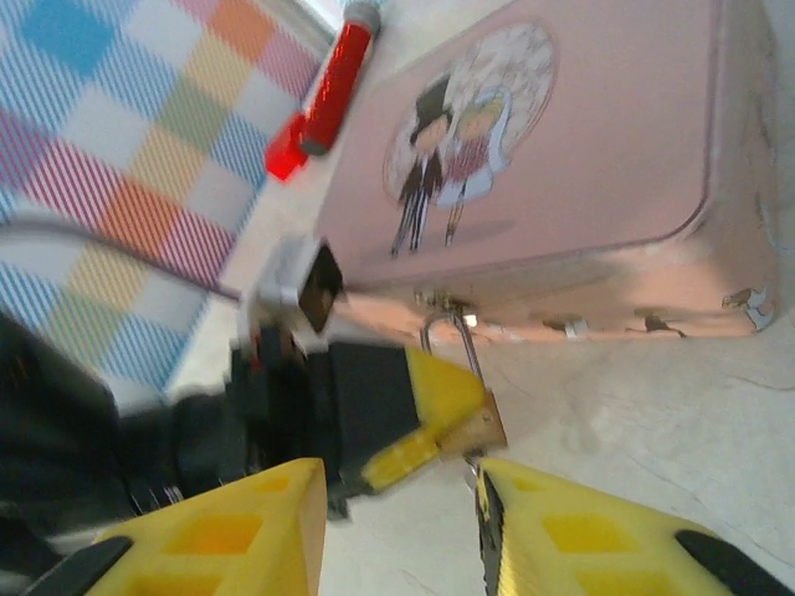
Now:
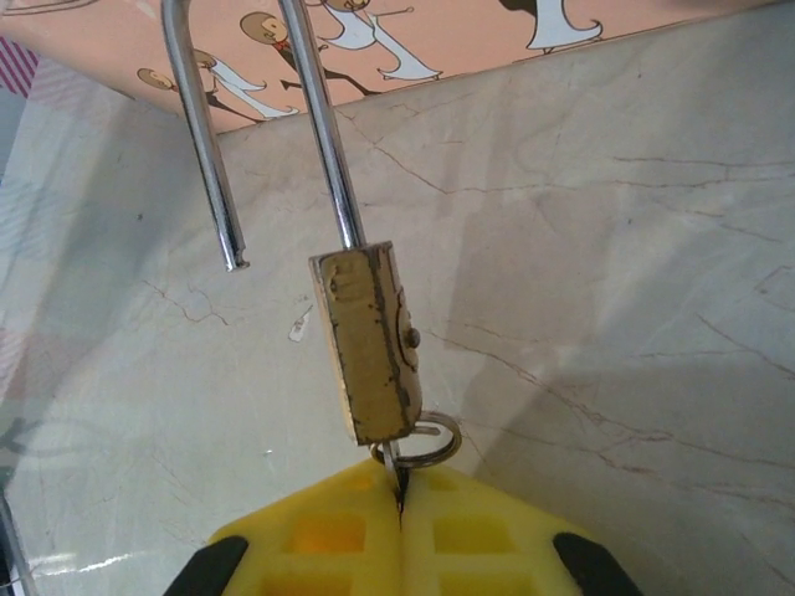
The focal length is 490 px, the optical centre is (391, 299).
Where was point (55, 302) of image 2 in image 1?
hidden
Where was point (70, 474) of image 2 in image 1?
hidden
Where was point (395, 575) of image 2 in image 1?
on the gripper
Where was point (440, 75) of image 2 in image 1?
[526, 340]
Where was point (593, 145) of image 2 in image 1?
[593, 387]
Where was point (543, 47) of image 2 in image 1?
[572, 344]
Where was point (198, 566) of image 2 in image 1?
on the gripper
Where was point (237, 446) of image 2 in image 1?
[421, 519]
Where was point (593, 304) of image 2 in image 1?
[594, 450]
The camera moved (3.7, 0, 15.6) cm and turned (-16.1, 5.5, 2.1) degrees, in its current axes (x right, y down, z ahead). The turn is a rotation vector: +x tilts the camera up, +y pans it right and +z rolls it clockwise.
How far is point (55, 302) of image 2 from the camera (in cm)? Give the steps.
Match in image 1: hidden, so can't triangulate
Depth ≈ 28.6 cm
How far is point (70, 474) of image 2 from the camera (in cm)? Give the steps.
Match in image 1: hidden, so can't triangulate
Depth ≈ 22.0 cm
